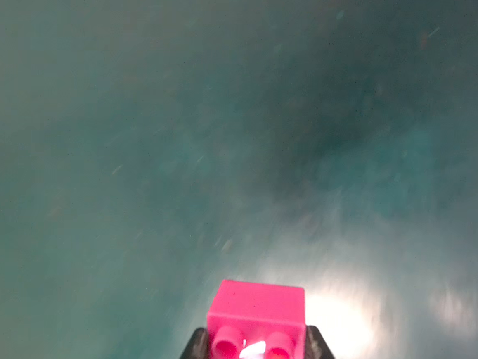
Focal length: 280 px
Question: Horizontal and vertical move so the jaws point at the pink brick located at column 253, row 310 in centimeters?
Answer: 0.2 centimetres right, 1.7 centimetres up.

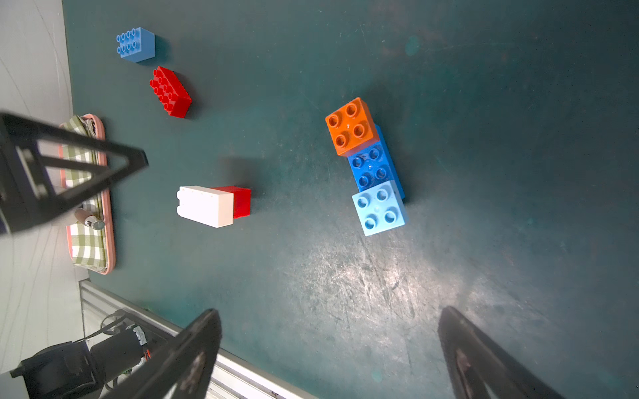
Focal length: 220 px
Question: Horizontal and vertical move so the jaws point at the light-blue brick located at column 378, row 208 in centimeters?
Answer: 4.2 centimetres right, 0.5 centimetres up.

